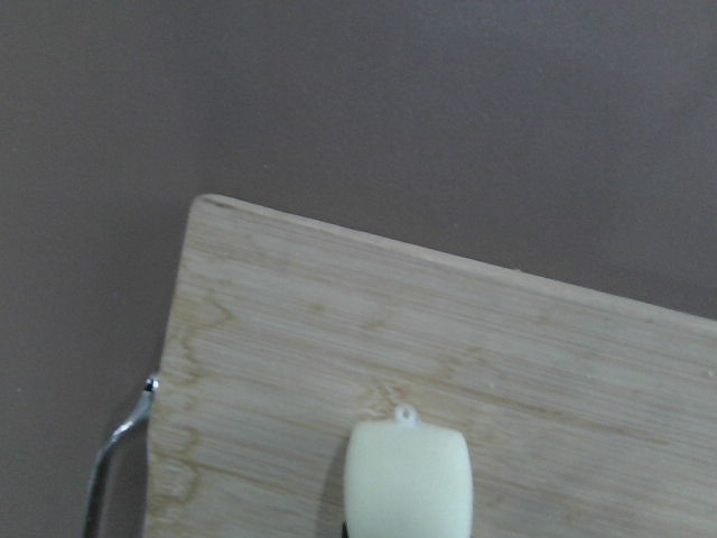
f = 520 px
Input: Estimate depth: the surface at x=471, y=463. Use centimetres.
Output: approx. 16.3 centimetres
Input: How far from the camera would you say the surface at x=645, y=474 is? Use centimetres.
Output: approx. 16.0 centimetres
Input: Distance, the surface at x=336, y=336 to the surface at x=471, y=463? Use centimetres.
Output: approx. 5.8 centimetres
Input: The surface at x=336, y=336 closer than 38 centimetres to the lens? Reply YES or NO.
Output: YES
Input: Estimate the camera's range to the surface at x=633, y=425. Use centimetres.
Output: approx. 15.9 centimetres
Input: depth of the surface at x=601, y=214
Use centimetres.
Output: approx. 17.1 centimetres
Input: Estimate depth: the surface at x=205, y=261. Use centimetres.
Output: approx. 16.2 centimetres
